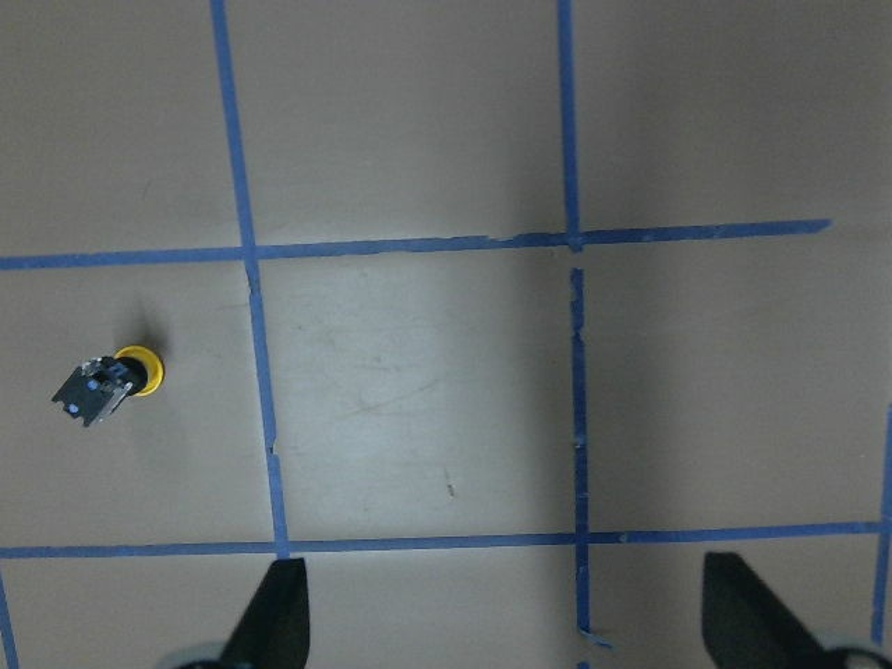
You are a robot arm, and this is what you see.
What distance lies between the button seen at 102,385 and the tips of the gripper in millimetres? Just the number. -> 360
